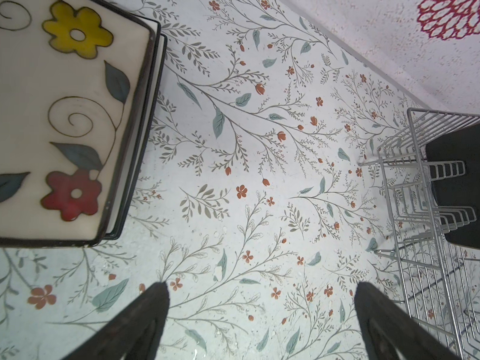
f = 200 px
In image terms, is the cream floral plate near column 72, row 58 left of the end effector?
yep
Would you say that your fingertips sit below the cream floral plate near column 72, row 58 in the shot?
Yep.
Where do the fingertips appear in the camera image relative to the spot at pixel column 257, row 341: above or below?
The fingertips appear above the spot at pixel column 257, row 341 in the camera image.
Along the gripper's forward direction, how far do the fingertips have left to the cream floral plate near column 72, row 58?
In the gripper's forward direction, the gap from the tips to the cream floral plate near column 72, row 58 measures 154 millimeters.
